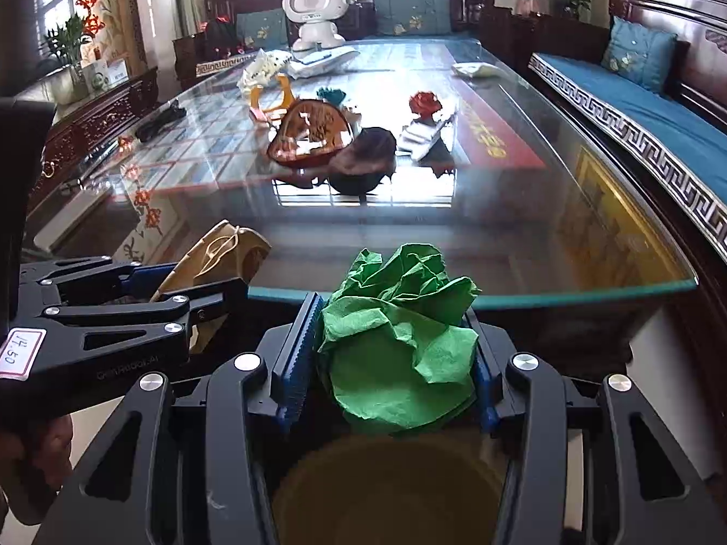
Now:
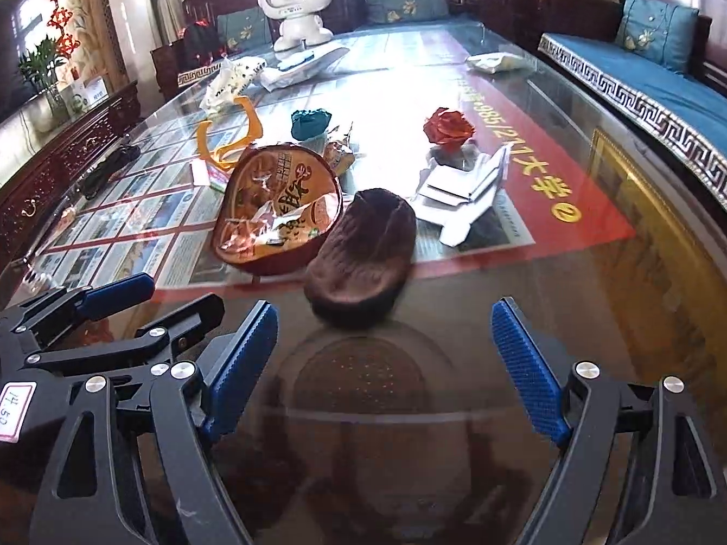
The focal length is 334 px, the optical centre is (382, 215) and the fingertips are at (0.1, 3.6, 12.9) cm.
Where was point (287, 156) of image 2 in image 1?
[320, 107]
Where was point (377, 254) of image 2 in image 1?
[371, 157]
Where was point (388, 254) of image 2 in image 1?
[378, 157]
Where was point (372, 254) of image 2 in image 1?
[369, 157]
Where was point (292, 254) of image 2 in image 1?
[319, 157]
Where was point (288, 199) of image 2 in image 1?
[317, 134]
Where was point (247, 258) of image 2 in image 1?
[290, 159]
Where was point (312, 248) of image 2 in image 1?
[332, 153]
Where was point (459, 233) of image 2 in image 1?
[422, 153]
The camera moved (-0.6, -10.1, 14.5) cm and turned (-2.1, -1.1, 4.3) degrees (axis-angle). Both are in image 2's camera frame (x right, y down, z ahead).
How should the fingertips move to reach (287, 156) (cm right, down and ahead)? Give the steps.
Same point in image 1: (320, 107)
Lens distortion: too large to triangulate
Depth ≈ 25.3 cm
Right of the camera ≈ -7.5 cm
Down from the camera ≈ -4.6 cm
Offset = (right, down, depth) − fingertips = (-7.5, -4.6, 25.3) − (0.1, 3.6, 12.9) = (-7.6, -8.2, 12.4) cm
Between the fingers? no
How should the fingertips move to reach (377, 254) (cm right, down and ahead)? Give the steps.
Same point in image 1: (371, 157)
Lens distortion: small
Without the rotation = (371, 157) rotated by (2.1, 1.1, -4.3) degrees = (373, 145)
Disparity in y = 145 − 254 = -109 px
Pixels from centre = 145 − 215 = -70 px
Depth = (focal length × move down − pixels from centre × move ahead) / disparity = (334 × (-10.1) − (-70) × 14.5) / (-109) = (-3373.4 − (-1015)) / (-109) = -2358.4 / (-109) = 21.6 cm
Right of the camera = (x − centre x) × depth / focal length = (377 − 382) × 21.6 / 334 = -0.3 cm
Down from the camera = (y − centre y) × depth / focal length = (254 − 215) × 21.6 / 334 = 2.5 cm
Offset = (right, down, depth) − fingertips = (-0.3, 2.5, 21.6) − (0.1, 3.6, 12.9) = (-0.4, -1.1, 8.7) cm
Between the fingers? no
